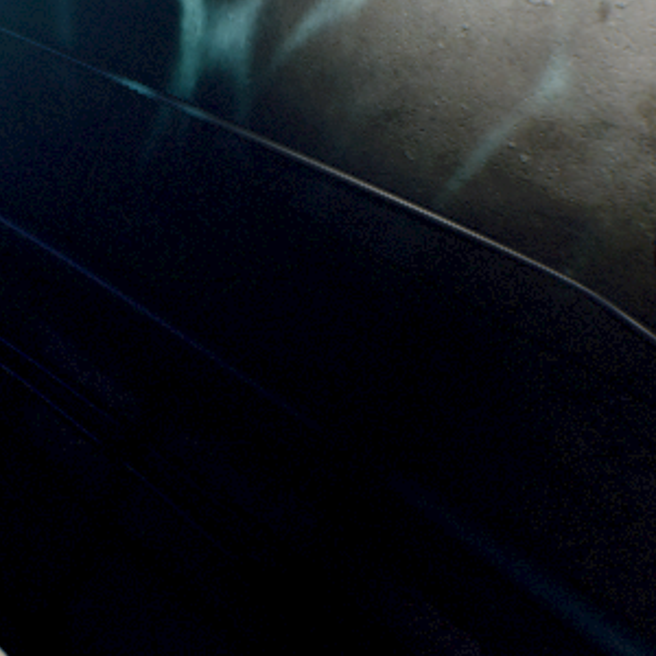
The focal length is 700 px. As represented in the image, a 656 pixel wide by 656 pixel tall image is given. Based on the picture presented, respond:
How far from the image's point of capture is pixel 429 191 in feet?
7.66

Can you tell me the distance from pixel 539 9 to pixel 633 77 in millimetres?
299

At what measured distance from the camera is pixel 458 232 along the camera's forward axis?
2293 mm

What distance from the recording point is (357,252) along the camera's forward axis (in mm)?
2491

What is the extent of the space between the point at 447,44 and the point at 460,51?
0.04m

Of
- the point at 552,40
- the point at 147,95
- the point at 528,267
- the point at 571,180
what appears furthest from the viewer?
the point at 147,95

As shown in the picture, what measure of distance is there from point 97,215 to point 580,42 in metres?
1.89

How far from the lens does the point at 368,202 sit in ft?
7.96

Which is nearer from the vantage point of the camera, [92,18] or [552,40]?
[552,40]

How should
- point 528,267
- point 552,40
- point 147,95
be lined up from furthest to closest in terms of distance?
point 147,95 → point 528,267 → point 552,40

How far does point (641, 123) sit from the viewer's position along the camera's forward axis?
196 centimetres

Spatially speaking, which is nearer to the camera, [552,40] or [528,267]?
[552,40]

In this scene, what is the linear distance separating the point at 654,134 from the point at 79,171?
2085 millimetres

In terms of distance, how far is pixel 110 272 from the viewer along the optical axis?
2.72 meters

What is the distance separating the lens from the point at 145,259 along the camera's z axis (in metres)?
2.78

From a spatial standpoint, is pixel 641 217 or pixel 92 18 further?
pixel 92 18

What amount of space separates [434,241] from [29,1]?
188 cm

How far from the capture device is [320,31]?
2238 mm

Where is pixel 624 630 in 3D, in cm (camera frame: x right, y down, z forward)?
(76, 78, 222)

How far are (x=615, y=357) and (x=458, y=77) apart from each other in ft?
3.04

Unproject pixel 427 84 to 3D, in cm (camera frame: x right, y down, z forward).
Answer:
(30, -77, 218)

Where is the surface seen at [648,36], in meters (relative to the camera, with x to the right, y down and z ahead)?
(0.79, -0.75, 1.84)

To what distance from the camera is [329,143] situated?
2407mm
